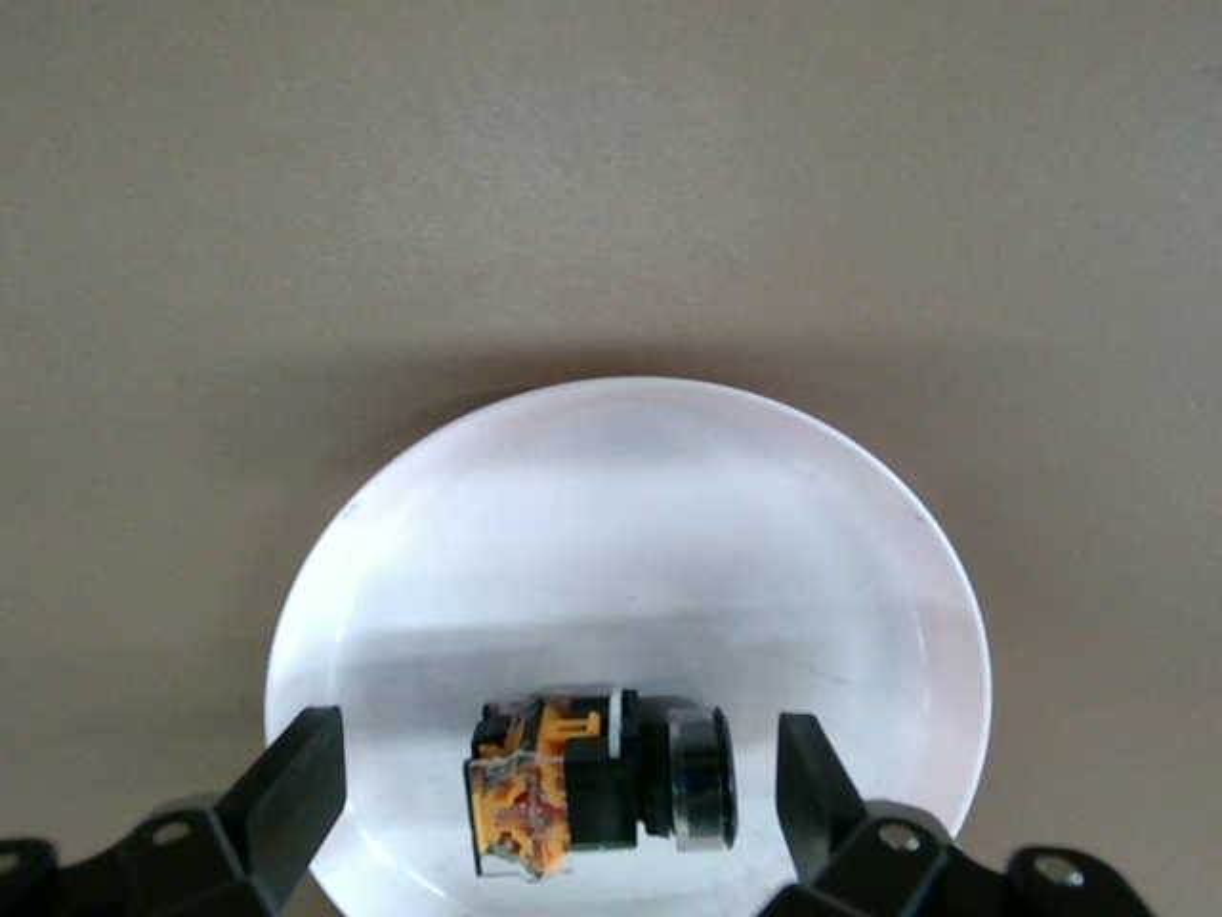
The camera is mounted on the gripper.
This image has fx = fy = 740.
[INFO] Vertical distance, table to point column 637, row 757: 2.5cm
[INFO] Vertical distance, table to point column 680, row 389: 1.7cm
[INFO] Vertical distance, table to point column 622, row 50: 0.0cm
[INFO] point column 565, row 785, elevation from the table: 2.9cm
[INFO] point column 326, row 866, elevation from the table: 1.9cm
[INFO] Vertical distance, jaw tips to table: 4.1cm
